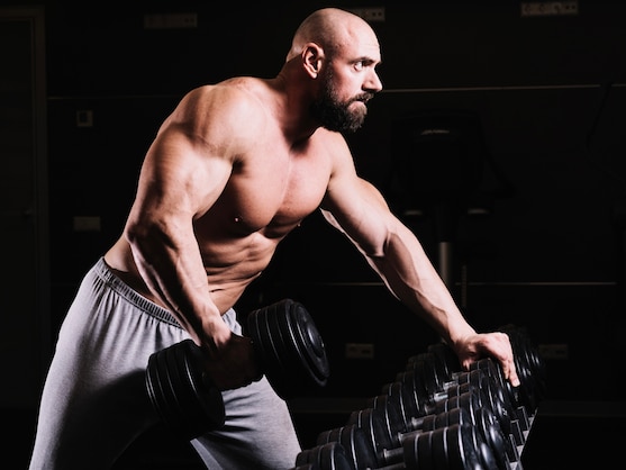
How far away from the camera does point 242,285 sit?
2.41 metres

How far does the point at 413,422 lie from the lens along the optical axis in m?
1.99

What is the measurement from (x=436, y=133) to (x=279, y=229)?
2272 mm

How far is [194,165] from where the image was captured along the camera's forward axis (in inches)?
77.5

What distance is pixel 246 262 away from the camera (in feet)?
7.75

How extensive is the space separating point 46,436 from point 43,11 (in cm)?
415

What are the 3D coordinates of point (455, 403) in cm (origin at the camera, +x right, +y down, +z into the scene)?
(25, 30, 177)

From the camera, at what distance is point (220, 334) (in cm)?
184

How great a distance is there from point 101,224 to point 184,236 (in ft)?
13.1

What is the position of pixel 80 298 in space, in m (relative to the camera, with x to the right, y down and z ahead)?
(-0.53, 0.14, 2.29)

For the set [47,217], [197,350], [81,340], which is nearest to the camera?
[197,350]

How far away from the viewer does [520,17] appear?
18.0 ft

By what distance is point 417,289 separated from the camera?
2.46 meters

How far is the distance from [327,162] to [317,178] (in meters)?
0.07

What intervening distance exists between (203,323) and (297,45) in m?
0.67

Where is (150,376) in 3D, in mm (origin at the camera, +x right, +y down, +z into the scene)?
(-297, 257, 1836)

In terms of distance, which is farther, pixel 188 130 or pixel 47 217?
pixel 47 217

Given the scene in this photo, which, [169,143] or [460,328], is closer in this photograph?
[169,143]

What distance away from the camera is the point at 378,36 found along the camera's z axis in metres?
5.51

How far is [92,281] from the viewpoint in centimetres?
228

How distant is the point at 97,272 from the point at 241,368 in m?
0.61

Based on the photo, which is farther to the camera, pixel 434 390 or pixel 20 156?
pixel 20 156

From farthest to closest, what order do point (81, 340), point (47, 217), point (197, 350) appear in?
point (47, 217)
point (81, 340)
point (197, 350)
